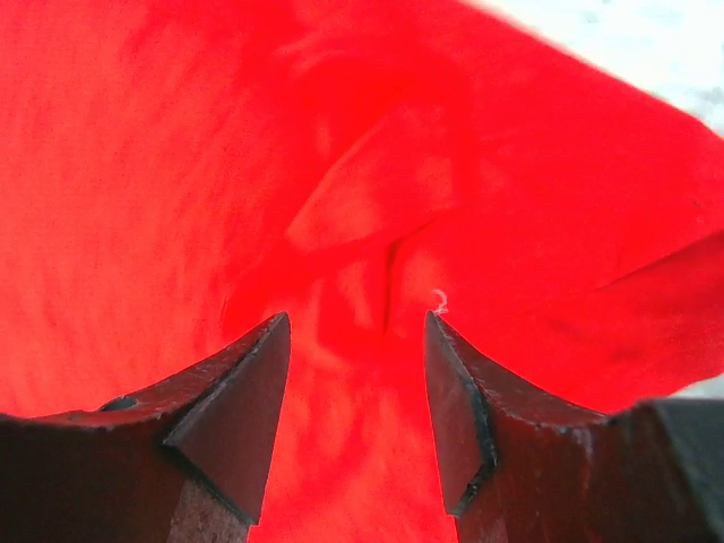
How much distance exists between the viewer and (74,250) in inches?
10.69

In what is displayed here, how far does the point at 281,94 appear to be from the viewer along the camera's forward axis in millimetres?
227

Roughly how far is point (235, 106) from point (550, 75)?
0.16m

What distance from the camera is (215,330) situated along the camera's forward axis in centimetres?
26.3

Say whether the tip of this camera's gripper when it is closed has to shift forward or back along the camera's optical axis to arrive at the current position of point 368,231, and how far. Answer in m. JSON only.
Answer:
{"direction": "forward", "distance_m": 0.082}

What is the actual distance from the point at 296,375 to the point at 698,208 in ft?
0.70

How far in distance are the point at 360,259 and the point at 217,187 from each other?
8.9cm

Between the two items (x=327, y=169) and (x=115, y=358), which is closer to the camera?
(x=327, y=169)

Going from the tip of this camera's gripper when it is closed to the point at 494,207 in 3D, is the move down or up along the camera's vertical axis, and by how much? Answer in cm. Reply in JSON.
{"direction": "up", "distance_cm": 4.8}

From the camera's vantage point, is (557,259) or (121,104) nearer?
(557,259)

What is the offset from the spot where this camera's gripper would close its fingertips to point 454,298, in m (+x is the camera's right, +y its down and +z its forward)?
(0.048, -0.004, 0.078)

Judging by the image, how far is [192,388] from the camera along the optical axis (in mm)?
85

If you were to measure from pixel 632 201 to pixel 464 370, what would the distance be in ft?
0.49

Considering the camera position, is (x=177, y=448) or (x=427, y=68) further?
(x=427, y=68)

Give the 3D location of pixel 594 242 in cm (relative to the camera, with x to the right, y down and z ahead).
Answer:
(10.4, -1.2, 20.5)

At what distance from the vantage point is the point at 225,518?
87 mm

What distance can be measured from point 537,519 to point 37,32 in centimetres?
32.8

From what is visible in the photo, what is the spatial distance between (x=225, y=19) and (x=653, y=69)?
0.21m

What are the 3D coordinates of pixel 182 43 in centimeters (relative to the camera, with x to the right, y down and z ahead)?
(-10.0, -11.9, 23.3)

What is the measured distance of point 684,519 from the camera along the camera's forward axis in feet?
0.10

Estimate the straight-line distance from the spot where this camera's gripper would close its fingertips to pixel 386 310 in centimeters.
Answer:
9.0

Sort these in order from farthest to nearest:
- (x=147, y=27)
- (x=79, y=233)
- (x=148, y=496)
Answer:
(x=79, y=233) → (x=147, y=27) → (x=148, y=496)

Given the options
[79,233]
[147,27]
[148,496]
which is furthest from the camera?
[79,233]

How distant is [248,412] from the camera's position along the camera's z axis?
0.10m

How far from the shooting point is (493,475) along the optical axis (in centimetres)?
6.5

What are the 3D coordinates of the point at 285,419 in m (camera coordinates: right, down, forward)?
(-0.051, 0.089, 0.263)

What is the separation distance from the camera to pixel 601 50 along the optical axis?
199mm
